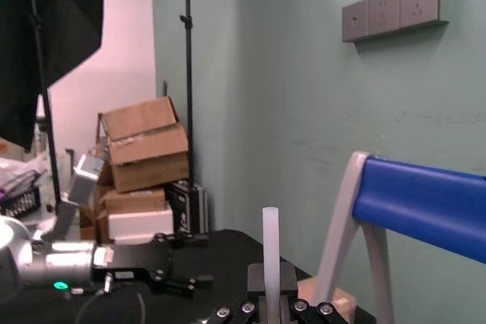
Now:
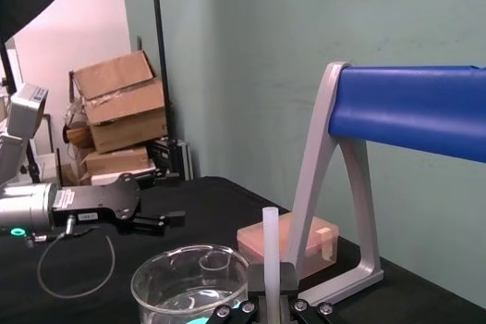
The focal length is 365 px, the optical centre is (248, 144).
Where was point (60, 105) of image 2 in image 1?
[85, 142]
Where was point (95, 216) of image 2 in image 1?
[131, 275]
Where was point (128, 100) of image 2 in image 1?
[151, 143]
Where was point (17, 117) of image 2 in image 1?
[79, 185]
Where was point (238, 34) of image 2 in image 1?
[262, 91]
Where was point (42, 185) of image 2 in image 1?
[85, 242]
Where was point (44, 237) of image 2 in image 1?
[81, 290]
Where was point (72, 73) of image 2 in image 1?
[101, 115]
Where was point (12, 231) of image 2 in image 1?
[55, 285]
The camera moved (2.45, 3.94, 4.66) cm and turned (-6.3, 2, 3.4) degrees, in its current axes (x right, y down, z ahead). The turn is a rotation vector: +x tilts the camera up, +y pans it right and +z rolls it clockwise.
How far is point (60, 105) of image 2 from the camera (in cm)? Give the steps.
In image 1: (85, 142)
Lens distortion: small
With the camera's turn undone = (85, 142) rotated by (6.3, -2, -3.4) degrees = (68, 112)
Shift in x = 68 - 60 = 8 px, too small to triangulate
Depth ≈ 242.1 cm
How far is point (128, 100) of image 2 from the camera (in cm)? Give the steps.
In image 1: (151, 143)
Lens distortion: small
With the camera's turn undone = (151, 143) rotated by (6.3, -2, -3.4) degrees = (136, 109)
Shift in y = 109 - 100 = 9 px, too small to triangulate
Depth ≈ 178.3 cm
